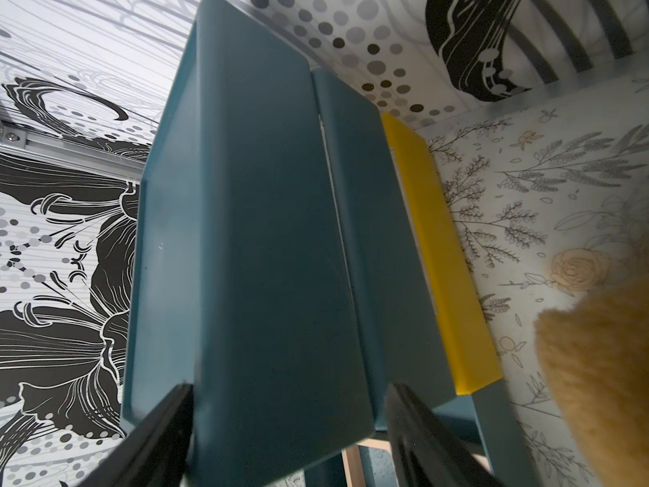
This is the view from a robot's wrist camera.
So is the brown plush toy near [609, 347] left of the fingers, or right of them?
right
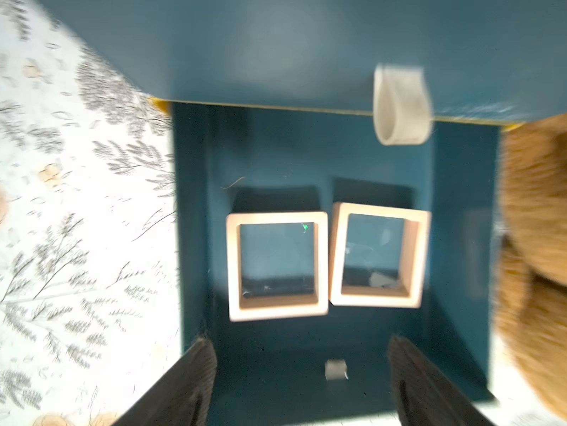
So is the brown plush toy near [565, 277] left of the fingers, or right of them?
right
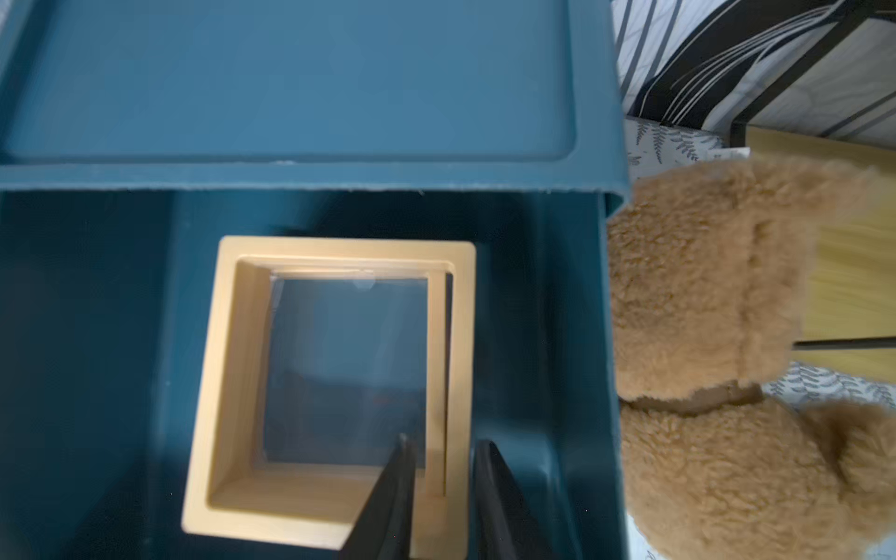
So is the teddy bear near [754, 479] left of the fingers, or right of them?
right
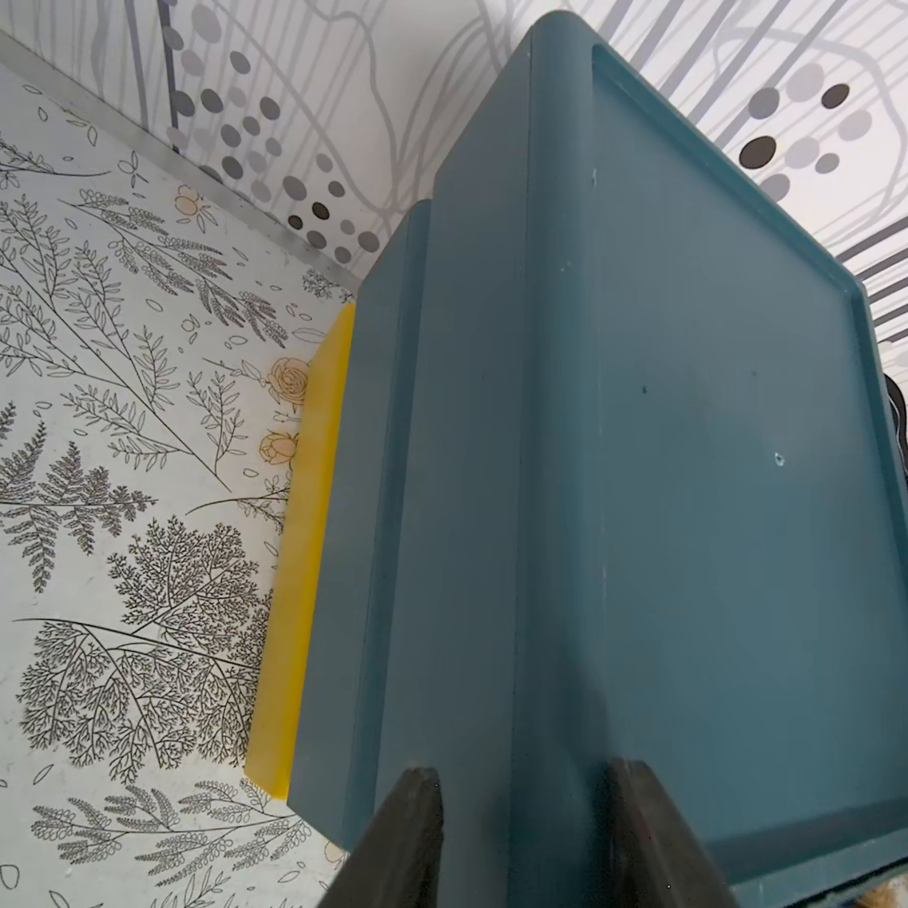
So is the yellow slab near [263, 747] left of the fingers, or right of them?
left
